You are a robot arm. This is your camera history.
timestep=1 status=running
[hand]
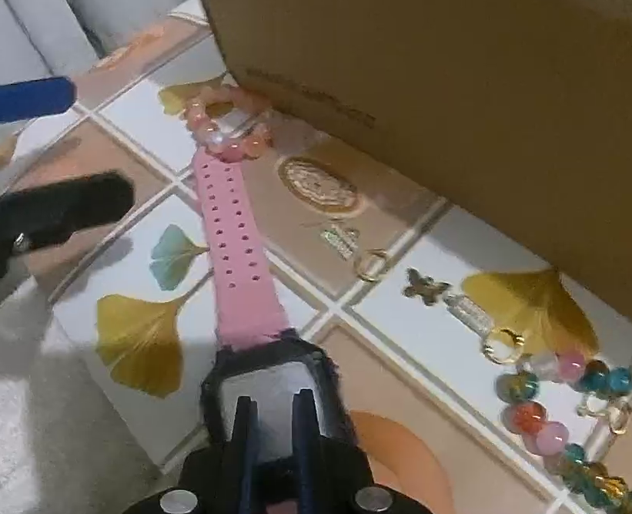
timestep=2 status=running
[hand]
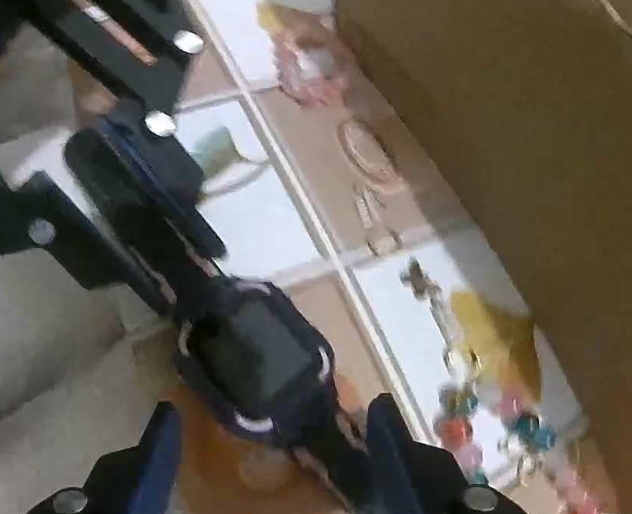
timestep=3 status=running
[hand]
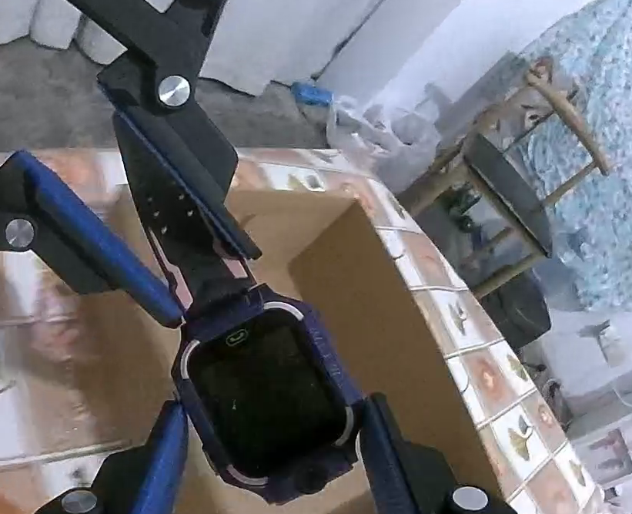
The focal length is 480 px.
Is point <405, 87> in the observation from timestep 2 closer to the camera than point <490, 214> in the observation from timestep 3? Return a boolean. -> True
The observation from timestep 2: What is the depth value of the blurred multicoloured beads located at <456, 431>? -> About 0.164 metres
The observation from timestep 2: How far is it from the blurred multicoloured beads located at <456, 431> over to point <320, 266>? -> About 0.084 metres
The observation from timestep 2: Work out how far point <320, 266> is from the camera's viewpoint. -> About 0.189 metres
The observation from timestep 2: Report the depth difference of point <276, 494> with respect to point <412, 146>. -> About -0.076 metres
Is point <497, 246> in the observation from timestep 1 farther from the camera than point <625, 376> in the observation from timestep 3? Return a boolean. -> False
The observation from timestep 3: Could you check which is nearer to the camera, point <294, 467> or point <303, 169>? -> Point <294, 467>
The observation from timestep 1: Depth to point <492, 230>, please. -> About 0.170 metres
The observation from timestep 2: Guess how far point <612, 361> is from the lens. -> About 0.152 metres
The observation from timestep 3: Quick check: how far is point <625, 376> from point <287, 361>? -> About 1.977 metres
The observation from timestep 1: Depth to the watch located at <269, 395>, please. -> About 0.131 metres
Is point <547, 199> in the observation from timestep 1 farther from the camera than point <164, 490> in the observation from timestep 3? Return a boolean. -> True
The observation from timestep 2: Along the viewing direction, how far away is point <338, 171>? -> About 0.212 metres
